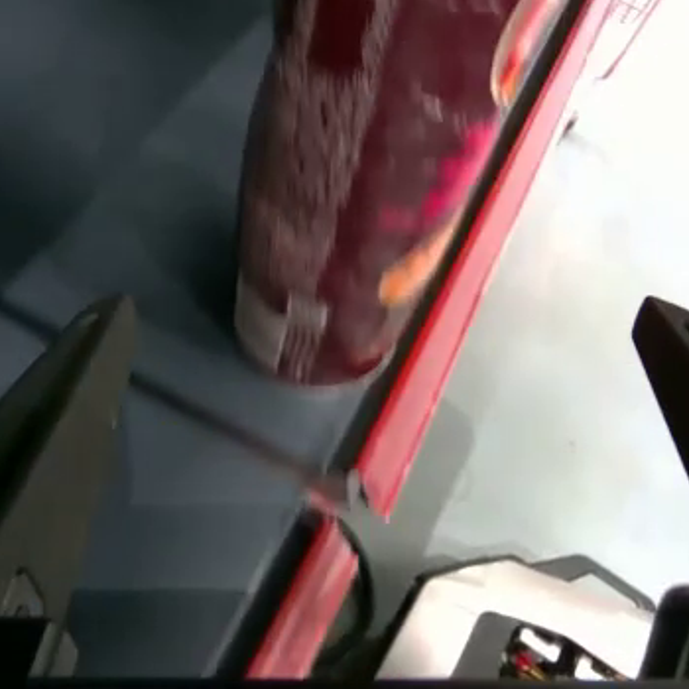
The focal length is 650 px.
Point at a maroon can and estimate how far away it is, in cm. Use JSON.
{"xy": [375, 117], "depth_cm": 13.1}
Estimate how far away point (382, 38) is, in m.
0.117
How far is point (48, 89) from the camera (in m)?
0.288
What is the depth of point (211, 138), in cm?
29.3
